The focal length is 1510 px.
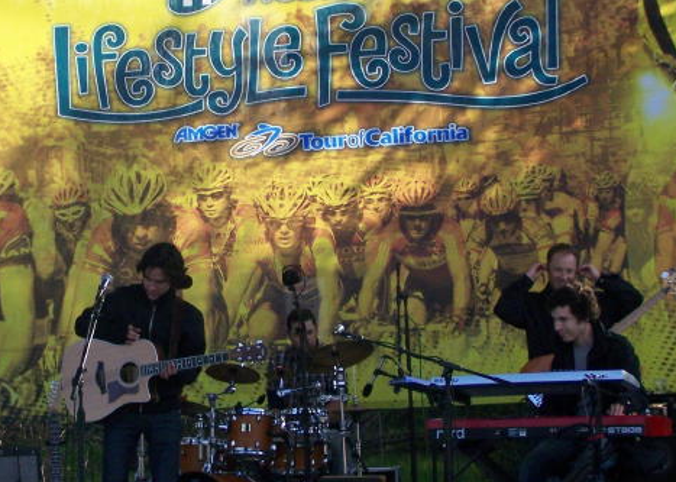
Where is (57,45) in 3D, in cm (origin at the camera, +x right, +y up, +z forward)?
(-188, 131, 1005)

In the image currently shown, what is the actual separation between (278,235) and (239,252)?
279 millimetres

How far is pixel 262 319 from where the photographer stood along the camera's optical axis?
9.74 metres

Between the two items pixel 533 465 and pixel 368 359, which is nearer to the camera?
pixel 533 465

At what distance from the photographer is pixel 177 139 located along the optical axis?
9946mm

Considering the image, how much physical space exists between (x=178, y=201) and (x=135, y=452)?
2.41m

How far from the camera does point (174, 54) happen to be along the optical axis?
998 centimetres

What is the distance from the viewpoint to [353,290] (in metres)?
9.71

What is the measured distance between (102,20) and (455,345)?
3166 mm

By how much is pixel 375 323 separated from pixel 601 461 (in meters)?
3.17

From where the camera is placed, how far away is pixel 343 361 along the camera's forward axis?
28.5 ft

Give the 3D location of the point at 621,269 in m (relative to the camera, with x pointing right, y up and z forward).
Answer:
(1.77, -0.18, 9.54)

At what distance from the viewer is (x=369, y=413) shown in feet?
44.2

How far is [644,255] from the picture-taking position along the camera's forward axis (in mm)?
9531

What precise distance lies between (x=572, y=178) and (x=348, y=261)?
59.4 inches

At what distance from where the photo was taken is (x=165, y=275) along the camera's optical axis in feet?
25.2

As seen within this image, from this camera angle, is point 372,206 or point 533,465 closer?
point 533,465

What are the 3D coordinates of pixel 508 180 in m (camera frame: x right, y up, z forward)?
(1.08, 0.39, 9.69)

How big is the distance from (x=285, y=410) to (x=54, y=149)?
2.52m

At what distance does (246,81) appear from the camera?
9.90m

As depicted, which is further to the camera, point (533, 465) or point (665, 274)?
point (665, 274)
